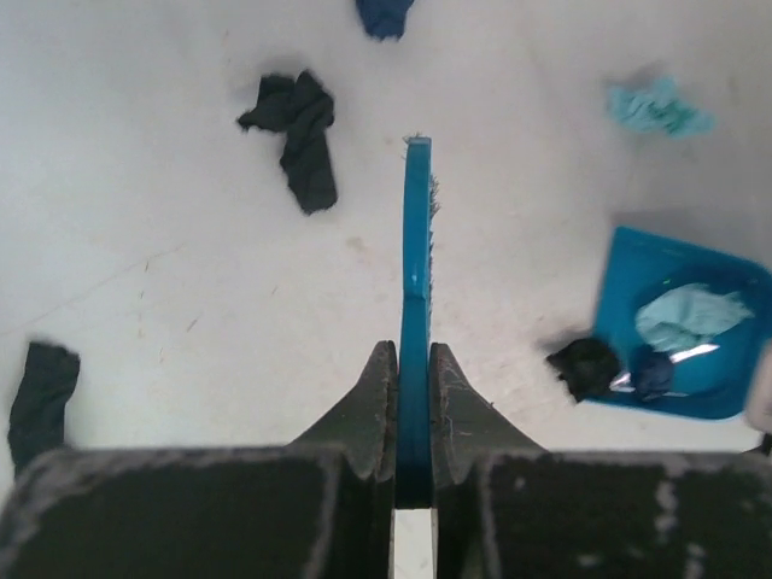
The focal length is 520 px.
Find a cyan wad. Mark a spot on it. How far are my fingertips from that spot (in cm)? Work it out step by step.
Where the fingertips would meet: pixel (420, 353), depth: about 14.9 cm
Cyan wad: pixel (689, 314), depth: about 35.9 cm
Forward = object depth - fingertip depth = 35.9 - 14.9 = 21.0 cm
Right of the fingertips: about 18.5 cm
Down from the fingertips: about -0.2 cm
Total distance = sqrt(forward^2 + right^2 + down^2) = sqrt(21.0^2 + 18.5^2 + (-0.2)^2) = 28.0 cm
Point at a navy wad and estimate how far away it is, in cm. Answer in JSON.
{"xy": [651, 373], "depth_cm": 37.0}
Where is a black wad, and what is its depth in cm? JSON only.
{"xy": [585, 366], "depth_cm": 36.6}
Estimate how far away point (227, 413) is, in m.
0.361
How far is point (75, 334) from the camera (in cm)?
34.2
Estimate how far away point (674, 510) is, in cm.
3.3
